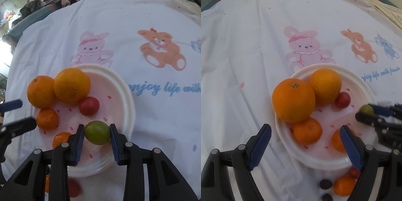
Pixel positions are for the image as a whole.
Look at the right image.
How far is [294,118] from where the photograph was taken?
0.451 ft

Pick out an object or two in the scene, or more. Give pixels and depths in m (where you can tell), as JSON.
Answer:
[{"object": "green fruit", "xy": [366, 109], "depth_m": 0.156}, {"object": "mandarin", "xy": [344, 185]}, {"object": "white cloth", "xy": [236, 57], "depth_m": 0.190}, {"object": "white plate", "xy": [364, 86], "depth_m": 0.193}, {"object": "small red fruit", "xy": [353, 172], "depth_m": 0.142}]

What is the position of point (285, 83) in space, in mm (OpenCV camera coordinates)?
(-21, -23, 136)

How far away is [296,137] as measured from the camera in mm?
152

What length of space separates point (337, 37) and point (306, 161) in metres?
0.303

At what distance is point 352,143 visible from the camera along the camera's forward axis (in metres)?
0.079

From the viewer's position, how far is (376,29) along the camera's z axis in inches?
11.86

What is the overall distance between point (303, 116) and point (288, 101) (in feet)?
0.102

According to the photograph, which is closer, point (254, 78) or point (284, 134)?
point (284, 134)

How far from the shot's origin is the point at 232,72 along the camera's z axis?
18.0 centimetres

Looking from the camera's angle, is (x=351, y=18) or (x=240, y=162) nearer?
(x=240, y=162)

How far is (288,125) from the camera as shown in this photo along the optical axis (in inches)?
6.48

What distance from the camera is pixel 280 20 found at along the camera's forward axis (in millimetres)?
241

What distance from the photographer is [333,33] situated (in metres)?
0.247

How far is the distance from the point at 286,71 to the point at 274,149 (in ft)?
0.482

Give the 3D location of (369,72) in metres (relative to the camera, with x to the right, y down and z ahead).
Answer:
(0.173, -0.070, 0.220)

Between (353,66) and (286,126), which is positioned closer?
(286,126)

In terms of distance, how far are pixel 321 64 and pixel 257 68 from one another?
0.421 ft
